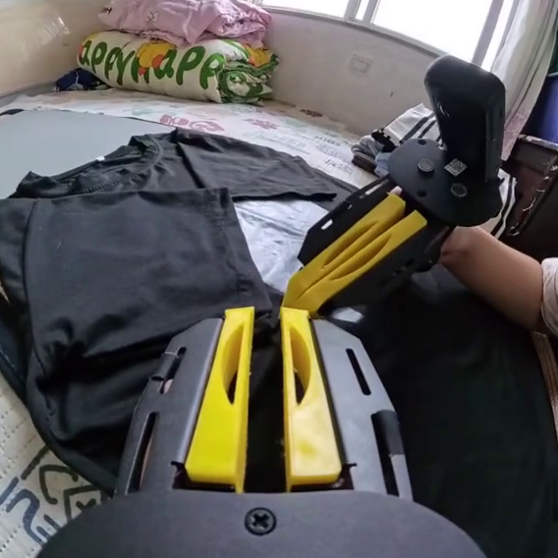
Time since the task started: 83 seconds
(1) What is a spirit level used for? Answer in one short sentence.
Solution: A spirit level is used to check whether a surface is perfectly horizontal or vertical.
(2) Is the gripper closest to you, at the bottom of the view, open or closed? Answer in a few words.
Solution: It is slightly open.
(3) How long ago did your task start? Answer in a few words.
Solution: 83 seconds ago
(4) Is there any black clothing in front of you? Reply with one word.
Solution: Yes
(5) What's the 3D distance the surface at x=241, y=260 to the black short-sleeved cotton T-shirt @ x=127, y=267?
Solution: 0.120 meters
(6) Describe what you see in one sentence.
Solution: Two handheld grippers with yellow fingers are over black clothing spread on a bed, with a person's arm at the right and folded bedding near a window in the background.
